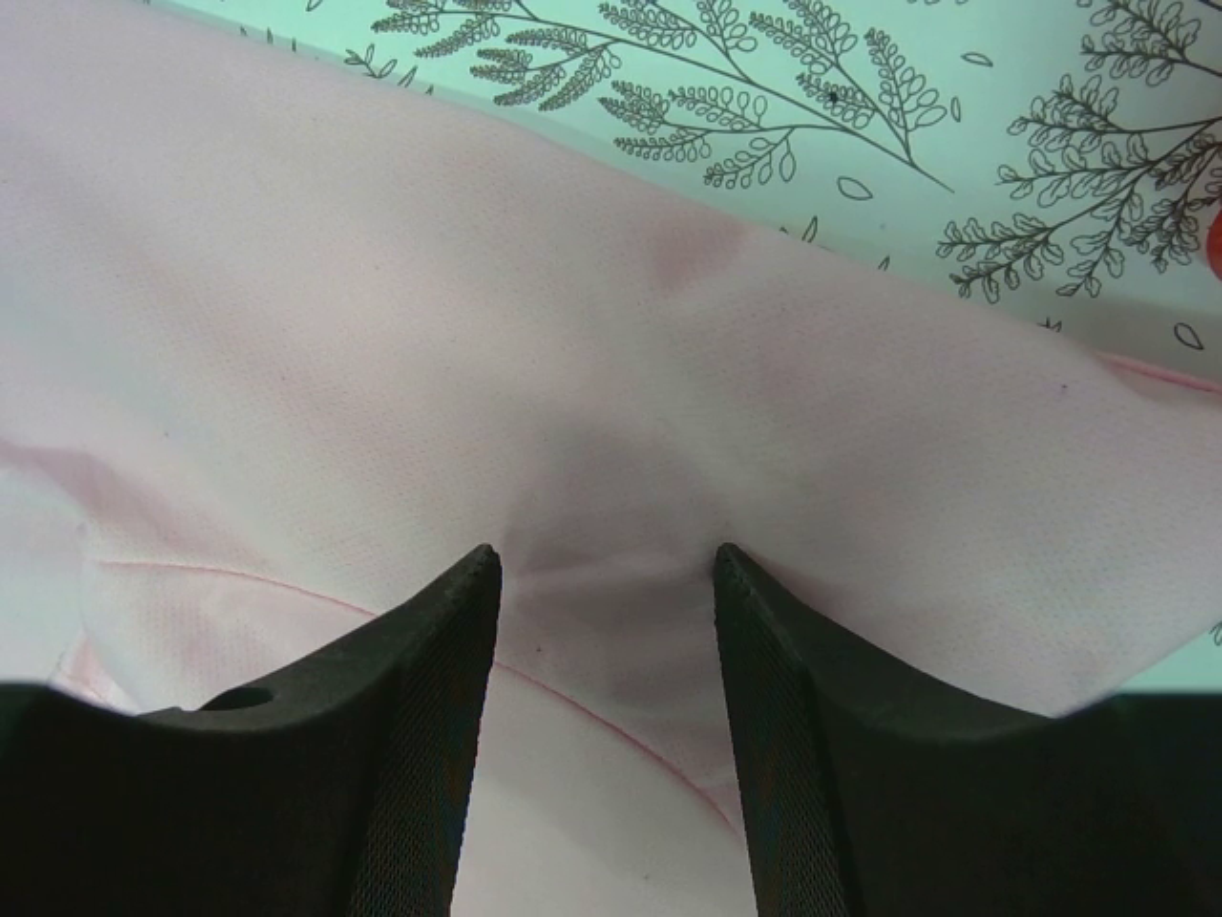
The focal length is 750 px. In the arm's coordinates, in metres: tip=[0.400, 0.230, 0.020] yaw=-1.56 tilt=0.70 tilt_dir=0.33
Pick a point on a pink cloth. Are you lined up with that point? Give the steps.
Pink cloth: at (337, 333)
Going straight down, the gripper lands at: (613, 552)
Offset right in the image ≈ -0.063 m
Offset up in the image ≈ 0.044 m
Image right, in the arm's axes = (cos(yaw), sin(yaw)) = (cos(-1.56), sin(-1.56)) = (0.011, -1.000)
Image up, in the arm's axes = (-sin(yaw), cos(yaw)) = (1.000, 0.011)
Move = offset right * image right + offset up * image up = -0.063 * (0.011, -1.000) + 0.044 * (1.000, 0.011) = (0.043, 0.063) m
Goal = tip + move = (0.400, 0.230) + (0.043, 0.063) = (0.443, 0.293) m
Distance to move = sqrt(0.043^2 + 0.063^2) = 0.076 m
Lined up (within 0.02 m)? 0.076 >= 0.02, so no
